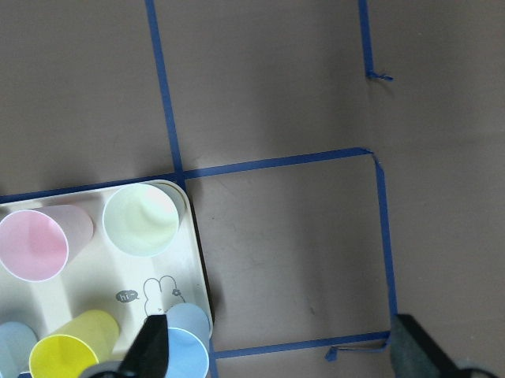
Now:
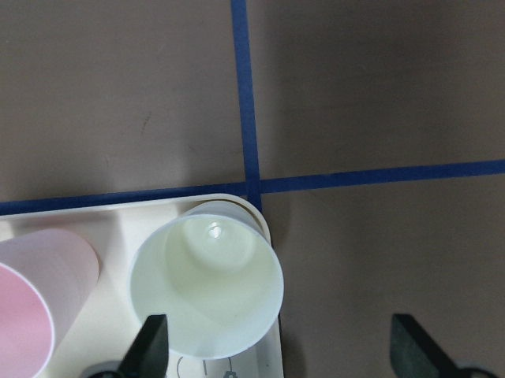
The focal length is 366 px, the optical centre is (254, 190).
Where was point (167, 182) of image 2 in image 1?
[130, 175]
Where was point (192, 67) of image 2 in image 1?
[140, 109]
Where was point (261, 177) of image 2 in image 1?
[183, 170]
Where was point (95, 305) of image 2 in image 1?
[91, 250]
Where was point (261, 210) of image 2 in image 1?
[185, 189]
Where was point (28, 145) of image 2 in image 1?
[50, 157]
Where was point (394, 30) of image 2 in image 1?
[252, 83]
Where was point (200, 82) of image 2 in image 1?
[145, 117]
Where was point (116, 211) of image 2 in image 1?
[101, 193]
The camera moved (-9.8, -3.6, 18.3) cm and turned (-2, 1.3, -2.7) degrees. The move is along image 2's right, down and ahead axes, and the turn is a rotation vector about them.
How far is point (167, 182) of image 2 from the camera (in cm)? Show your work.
In image 1: (130, 175)
Lens distortion: small
Without the rotation = (130, 175) rotated by (2, -1.3, 2.7) degrees = (122, 156)
Shift in x = 122 - 167 = -45 px
Pixels from centre = 122 - 254 = -132 px
Depth = (focal length · move right - pixels from centre · move ahead) / shift = (366 · (-9.8) - (-132) · 18.3) / (-45) = (-3586.8 - (-2415.6)) / (-45) = -1171.2 / (-45) = 26.0 cm
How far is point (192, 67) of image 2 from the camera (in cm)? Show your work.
In image 1: (140, 109)
Lens distortion: small
Without the rotation = (140, 109) rotated by (2, -1.3, 2.7) degrees = (134, 89)
Shift in x = 134 - 192 = -58 px
Pixels from centre = 134 - 254 = -120 px
Depth = (focal length · move right - pixels from centre · move ahead) / shift = (366 · (-9.8) - (-120) · 18.3) / (-58) = (-3586.8 - (-2196)) / (-58) = -1390.8 / (-58) = 24.0 cm
